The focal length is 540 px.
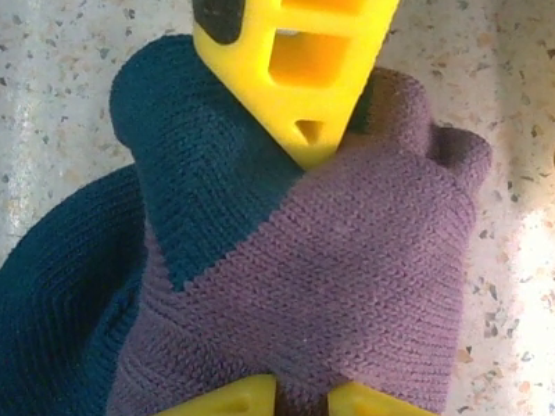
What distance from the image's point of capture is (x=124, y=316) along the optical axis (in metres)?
0.12

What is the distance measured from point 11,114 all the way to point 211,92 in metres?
0.08

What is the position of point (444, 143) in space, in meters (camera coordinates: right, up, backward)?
(0.033, 0.013, -0.106)

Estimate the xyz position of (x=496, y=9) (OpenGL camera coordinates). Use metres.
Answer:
(0.056, 0.051, -0.137)

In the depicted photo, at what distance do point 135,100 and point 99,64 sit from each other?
5.8 centimetres

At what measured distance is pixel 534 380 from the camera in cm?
12.6

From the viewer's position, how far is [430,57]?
137 millimetres

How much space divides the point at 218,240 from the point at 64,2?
97mm

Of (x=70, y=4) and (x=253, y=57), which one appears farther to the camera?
(x=70, y=4)

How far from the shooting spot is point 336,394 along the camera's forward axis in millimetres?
81

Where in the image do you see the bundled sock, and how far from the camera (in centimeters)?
(319, 266), 8.4 centimeters

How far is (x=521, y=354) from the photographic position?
12.7 centimetres

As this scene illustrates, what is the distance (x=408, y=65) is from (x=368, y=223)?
0.07 meters

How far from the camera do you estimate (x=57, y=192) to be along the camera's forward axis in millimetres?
139

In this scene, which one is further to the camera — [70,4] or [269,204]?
[70,4]

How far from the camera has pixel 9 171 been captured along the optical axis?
14.0cm

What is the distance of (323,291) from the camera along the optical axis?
8.4cm

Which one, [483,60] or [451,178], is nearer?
[451,178]
